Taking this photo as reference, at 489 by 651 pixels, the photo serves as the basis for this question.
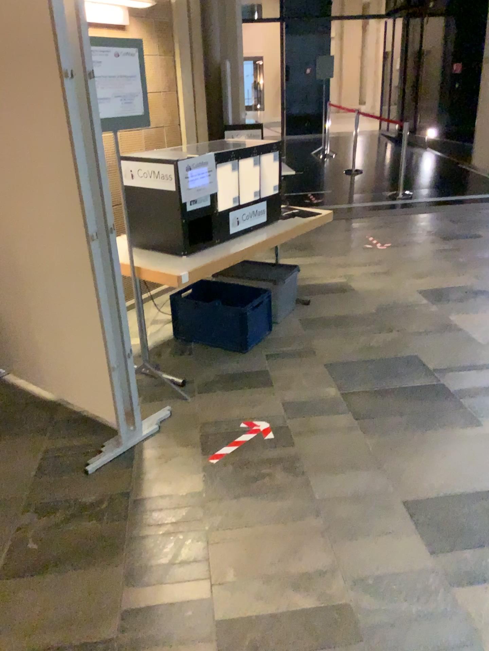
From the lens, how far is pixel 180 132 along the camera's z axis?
14.6 feet

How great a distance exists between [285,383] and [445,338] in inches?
47.8

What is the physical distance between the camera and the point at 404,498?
2213 millimetres

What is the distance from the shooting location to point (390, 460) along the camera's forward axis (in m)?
2.44

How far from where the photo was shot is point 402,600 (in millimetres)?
1775

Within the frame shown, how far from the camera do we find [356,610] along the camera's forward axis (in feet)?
5.73

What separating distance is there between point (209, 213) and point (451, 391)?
5.50 ft

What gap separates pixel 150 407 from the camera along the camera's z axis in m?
2.93

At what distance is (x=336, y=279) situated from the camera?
15.4 ft

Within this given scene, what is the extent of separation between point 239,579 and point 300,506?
428 millimetres

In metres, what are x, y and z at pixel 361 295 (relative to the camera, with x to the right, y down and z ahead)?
(0.95, -0.19, 4.36)

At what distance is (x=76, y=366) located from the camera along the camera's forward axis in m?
2.61

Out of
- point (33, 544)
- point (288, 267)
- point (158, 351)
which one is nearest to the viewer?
point (33, 544)

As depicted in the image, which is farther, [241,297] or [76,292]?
[241,297]

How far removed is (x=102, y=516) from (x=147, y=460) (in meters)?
0.37

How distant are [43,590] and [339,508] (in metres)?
1.13

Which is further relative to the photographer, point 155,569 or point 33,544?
point 33,544

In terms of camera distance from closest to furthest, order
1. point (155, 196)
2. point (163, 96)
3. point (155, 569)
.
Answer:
1. point (155, 569)
2. point (155, 196)
3. point (163, 96)

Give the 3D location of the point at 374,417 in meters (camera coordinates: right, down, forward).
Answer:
(0.67, 0.50, 2.77)

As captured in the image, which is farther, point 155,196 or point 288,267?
point 288,267

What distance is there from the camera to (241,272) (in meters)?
3.98

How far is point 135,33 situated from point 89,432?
2.82m

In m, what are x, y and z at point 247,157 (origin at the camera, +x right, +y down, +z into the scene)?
(0.02, -0.98, 3.32)
